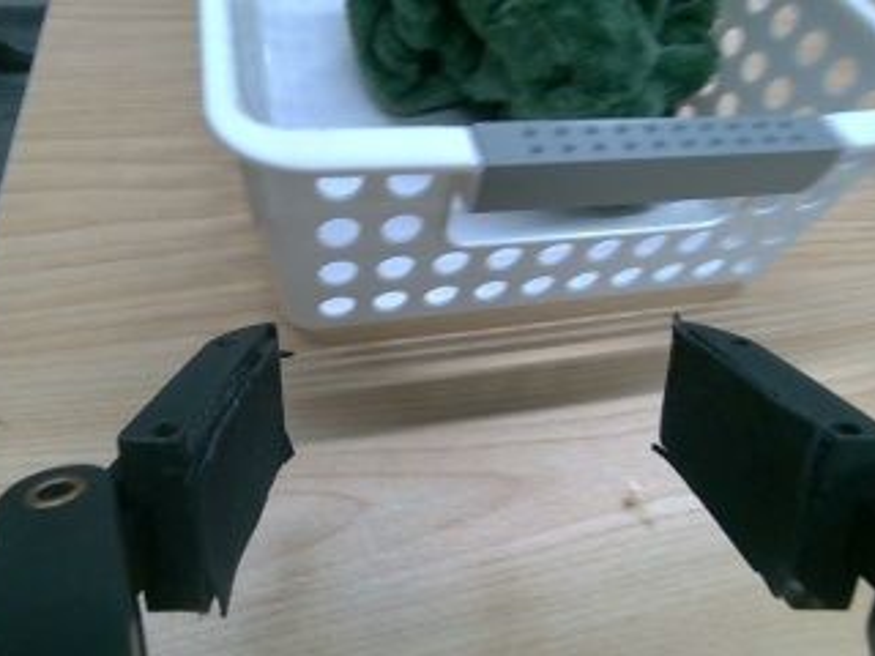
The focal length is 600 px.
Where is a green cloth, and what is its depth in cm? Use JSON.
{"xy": [531, 56], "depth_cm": 16.7}
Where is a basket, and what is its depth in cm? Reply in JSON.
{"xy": [381, 247], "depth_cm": 13.5}
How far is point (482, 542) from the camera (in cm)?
14.5
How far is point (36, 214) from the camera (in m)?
0.18
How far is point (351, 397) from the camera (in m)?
0.16
